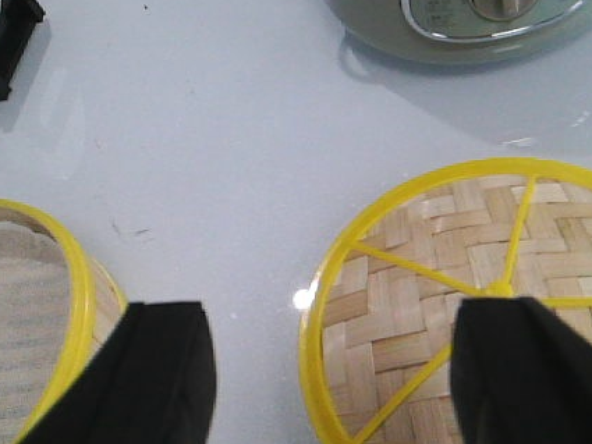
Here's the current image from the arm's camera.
Q: Work out how far pixel x=577, y=402 is from the camera's viewpoint.
A: about 83 millimeters
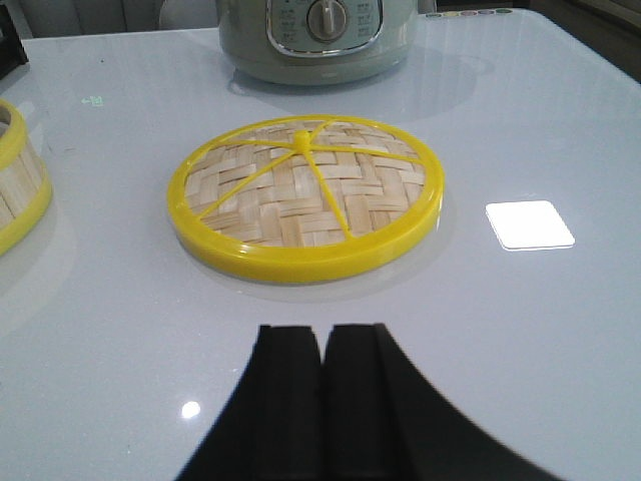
Q: Work out how far pixel x=259, y=375 is from the camera's viewpoint.
A: about 90 millimeters
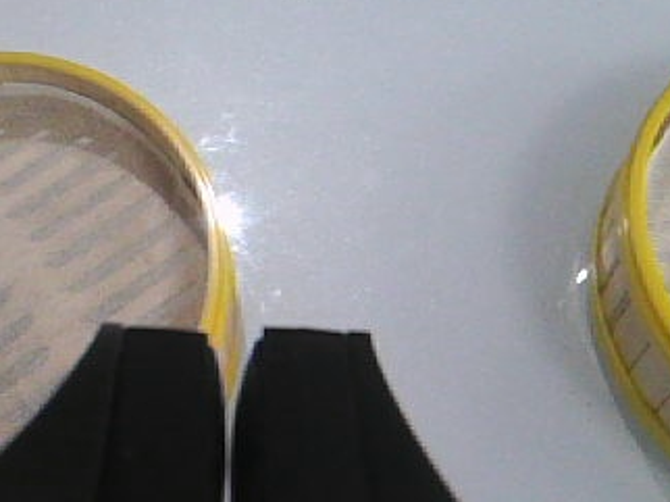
Q: Work out how far pixel x=288, y=413 is from the camera's viewpoint.
A: about 100 millimeters
